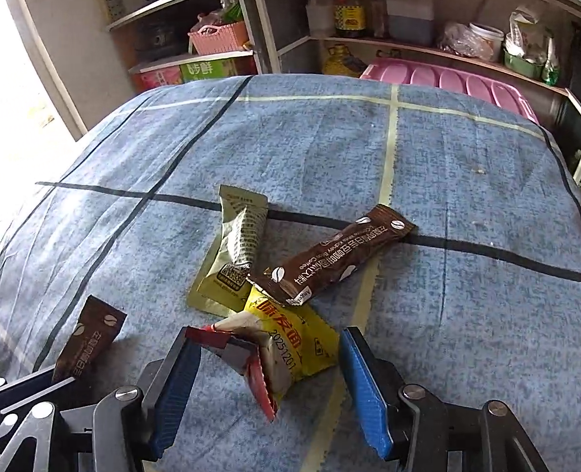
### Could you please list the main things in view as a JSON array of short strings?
["cloth-covered table", "crumpled yellow and red packet", "brown stick packets", "pale gold packet", "gripper fingers", "shelves", "pink basket", "pink ridged plastic object"]

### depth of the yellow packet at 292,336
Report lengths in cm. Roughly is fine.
around 11 cm

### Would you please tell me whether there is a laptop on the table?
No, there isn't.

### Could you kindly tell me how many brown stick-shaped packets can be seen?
There are two brown stick-shaped packets.

